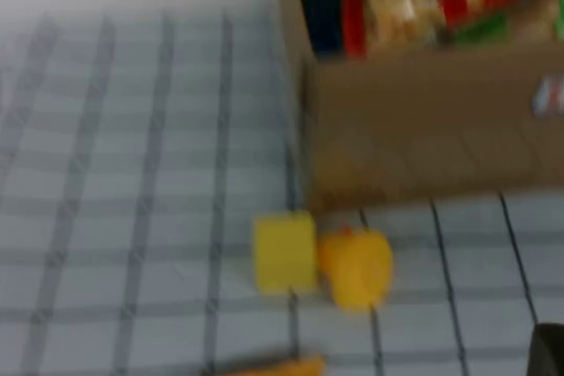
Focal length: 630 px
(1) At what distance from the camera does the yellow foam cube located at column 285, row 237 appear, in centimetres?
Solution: approximately 37.3 cm
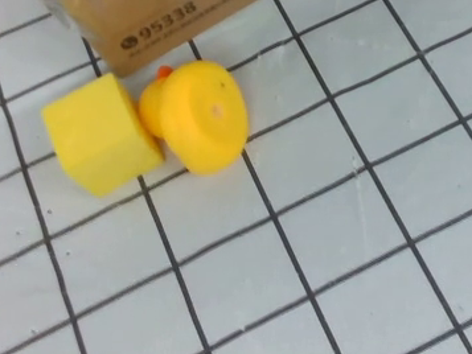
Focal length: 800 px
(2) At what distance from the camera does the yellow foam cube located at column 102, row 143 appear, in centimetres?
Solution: approximately 34.6 cm
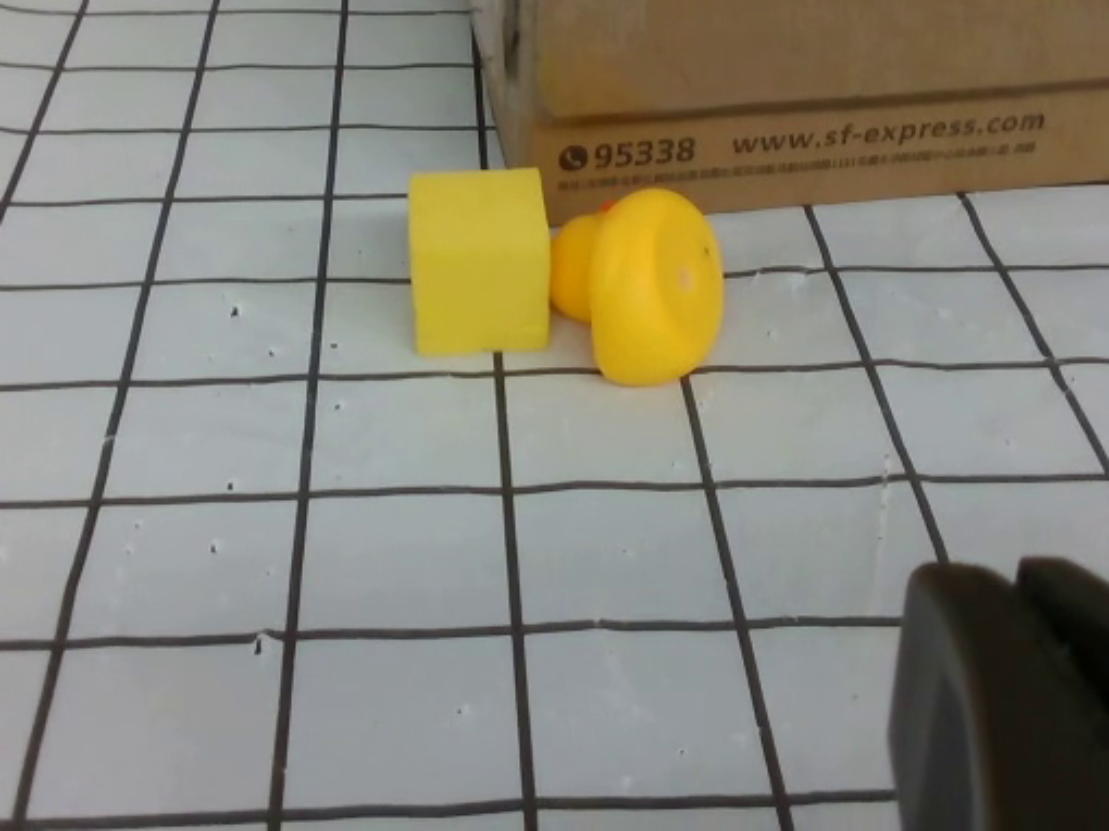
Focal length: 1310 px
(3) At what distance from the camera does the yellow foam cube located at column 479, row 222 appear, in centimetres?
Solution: approximately 33.3 cm
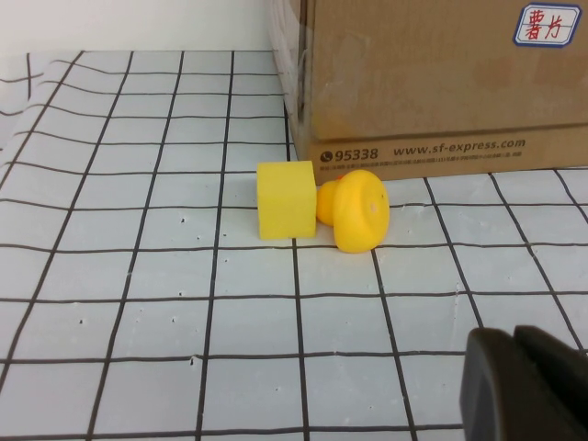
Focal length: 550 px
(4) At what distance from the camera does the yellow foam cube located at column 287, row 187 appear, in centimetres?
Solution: approximately 33.0 cm
